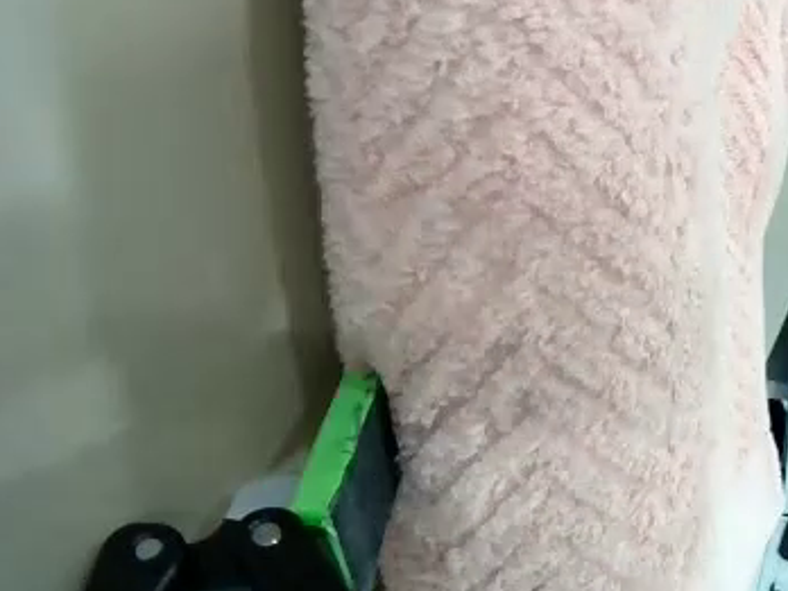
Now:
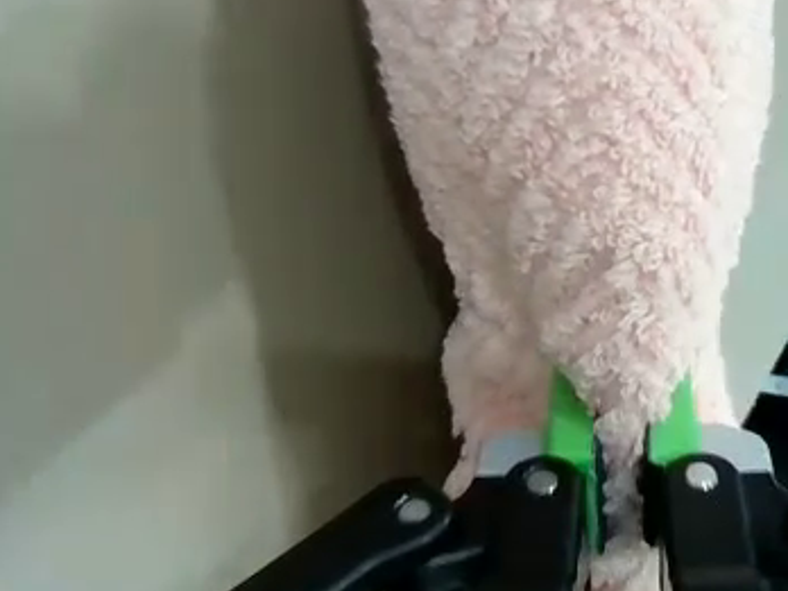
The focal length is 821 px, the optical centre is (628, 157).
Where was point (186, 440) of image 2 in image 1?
hidden
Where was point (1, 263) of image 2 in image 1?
out of view
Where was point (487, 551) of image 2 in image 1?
on the gripper
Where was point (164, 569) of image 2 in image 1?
out of view
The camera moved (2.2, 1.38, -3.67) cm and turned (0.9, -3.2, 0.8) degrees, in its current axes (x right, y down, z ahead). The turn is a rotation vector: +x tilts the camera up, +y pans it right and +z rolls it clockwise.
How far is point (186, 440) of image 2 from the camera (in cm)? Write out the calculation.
Same point in image 1: hidden, so can't triangulate
Estimated depth ~ 15.1 cm
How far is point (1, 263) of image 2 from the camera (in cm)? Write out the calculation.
Same point in image 1: out of view, so can't triangulate
Estimated depth ~ 11.1 cm
